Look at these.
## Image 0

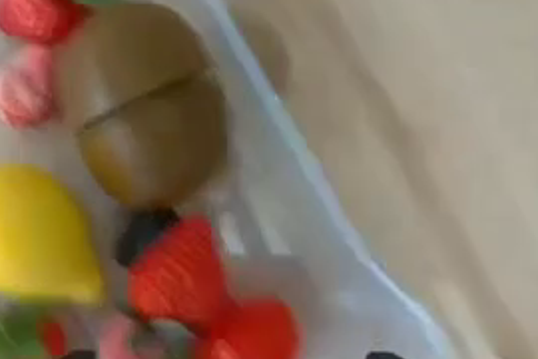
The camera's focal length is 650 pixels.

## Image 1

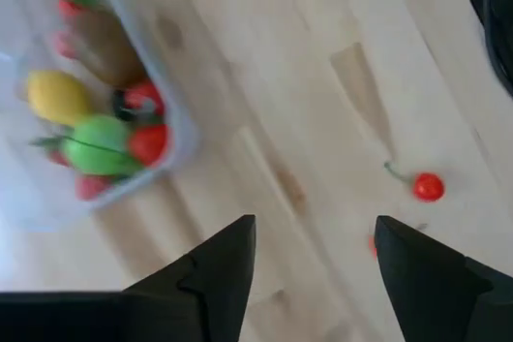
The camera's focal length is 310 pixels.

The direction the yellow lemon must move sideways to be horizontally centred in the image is right.
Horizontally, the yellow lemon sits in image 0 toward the left.
